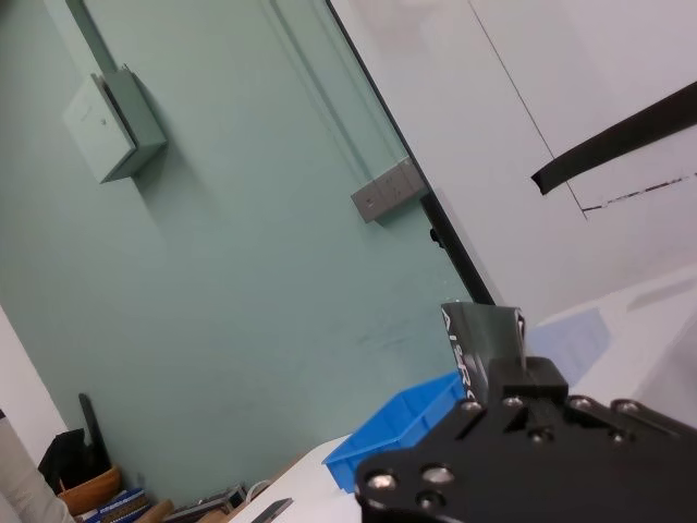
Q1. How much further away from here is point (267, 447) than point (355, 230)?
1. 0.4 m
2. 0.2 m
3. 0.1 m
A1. 1

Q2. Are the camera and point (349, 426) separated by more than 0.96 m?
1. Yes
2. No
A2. 1

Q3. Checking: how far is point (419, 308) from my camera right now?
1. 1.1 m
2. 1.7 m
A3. 2

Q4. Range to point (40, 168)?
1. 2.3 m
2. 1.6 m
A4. 1

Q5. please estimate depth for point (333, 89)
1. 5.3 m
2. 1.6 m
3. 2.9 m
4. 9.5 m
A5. 2

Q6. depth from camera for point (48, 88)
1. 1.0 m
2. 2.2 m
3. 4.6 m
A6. 2

